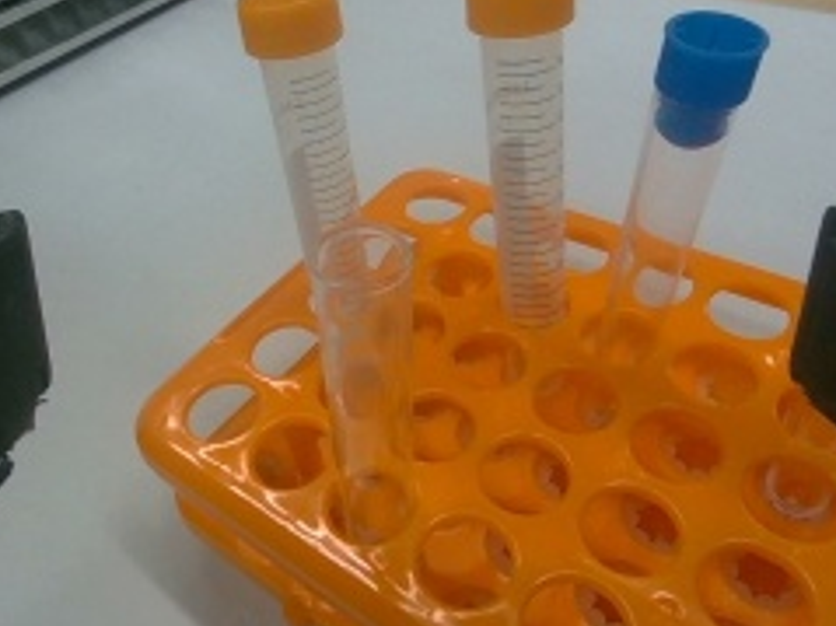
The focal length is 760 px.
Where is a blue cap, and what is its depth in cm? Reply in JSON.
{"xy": [715, 43], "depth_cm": 12.6}
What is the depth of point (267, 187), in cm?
33.4
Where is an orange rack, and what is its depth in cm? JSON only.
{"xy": [655, 519], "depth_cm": 14.7}
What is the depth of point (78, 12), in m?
0.459
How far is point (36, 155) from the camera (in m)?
0.382
